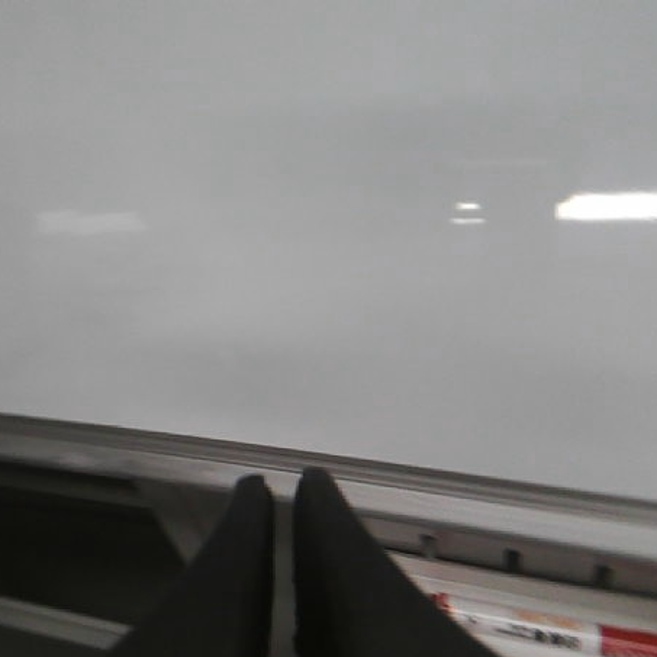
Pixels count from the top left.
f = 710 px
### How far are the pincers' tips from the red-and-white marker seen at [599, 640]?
Approximately 30.3 cm.

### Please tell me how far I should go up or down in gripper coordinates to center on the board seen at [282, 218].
2.3 cm up.

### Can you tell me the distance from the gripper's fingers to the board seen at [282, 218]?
Approximately 14.2 cm.

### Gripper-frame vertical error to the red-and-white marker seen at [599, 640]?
19.3 cm down.

